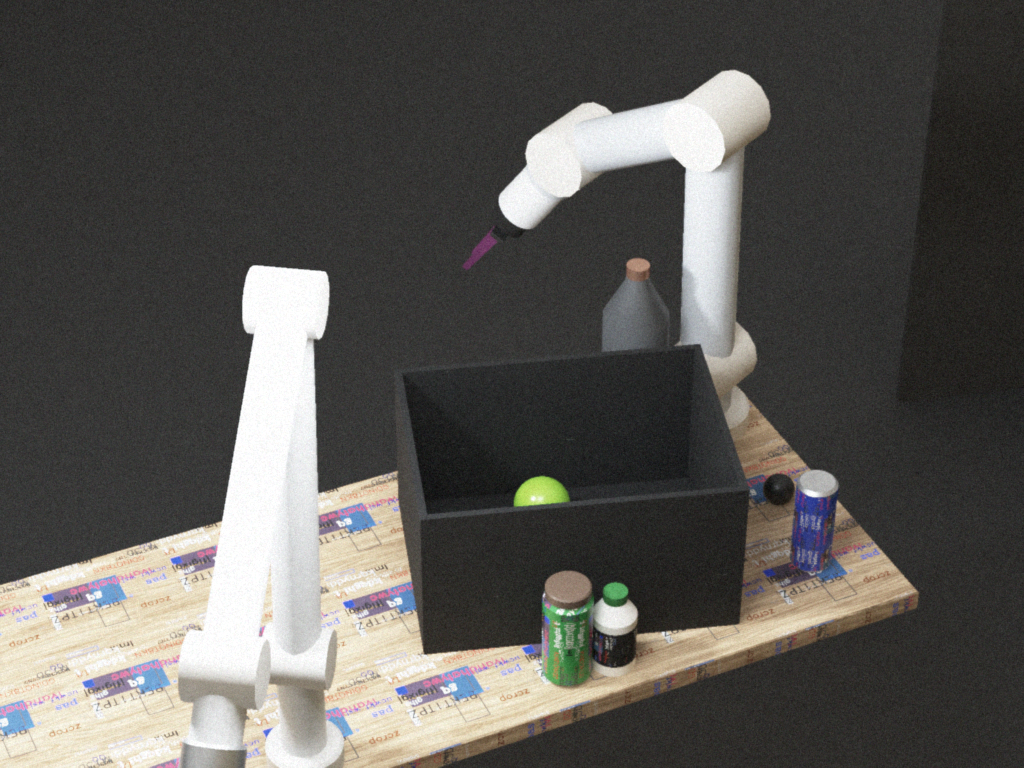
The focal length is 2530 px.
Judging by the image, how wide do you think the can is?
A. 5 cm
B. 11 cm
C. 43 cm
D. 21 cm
A. 5 cm

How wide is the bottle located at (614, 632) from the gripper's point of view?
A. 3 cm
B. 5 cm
B. 5 cm

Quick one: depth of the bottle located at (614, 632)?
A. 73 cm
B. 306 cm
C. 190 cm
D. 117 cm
B. 306 cm

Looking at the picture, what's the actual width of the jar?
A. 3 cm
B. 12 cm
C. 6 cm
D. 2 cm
C. 6 cm

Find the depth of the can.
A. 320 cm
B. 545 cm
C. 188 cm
A. 320 cm

